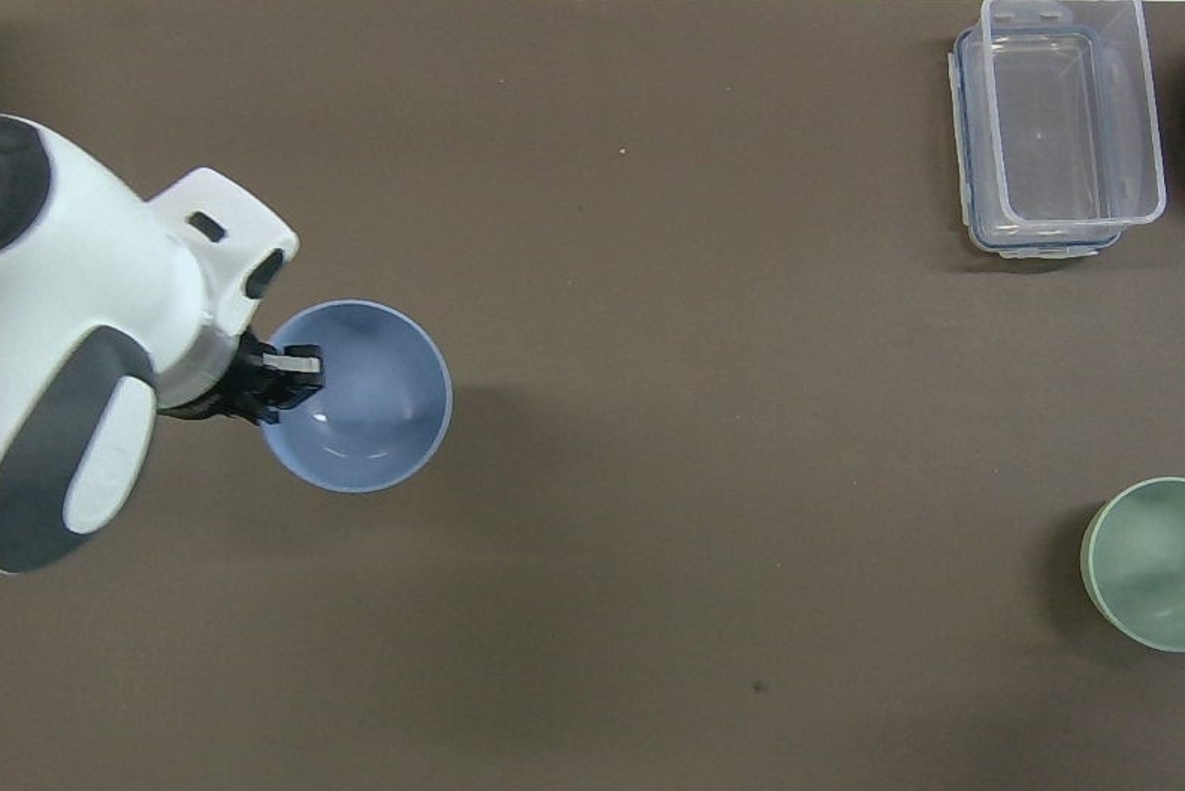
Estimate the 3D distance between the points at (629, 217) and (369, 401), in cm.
28.2
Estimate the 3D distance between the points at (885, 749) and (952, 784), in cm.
5.8
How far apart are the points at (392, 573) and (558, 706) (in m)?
0.17
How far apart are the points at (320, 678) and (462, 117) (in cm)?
49.0
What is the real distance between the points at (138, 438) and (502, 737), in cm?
48.1
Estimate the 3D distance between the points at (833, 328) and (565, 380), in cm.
23.2
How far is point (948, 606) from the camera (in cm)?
84.2
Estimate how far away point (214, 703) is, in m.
0.84
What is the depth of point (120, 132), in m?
0.89
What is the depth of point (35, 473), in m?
0.40
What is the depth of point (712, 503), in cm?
84.9
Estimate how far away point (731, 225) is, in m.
0.88
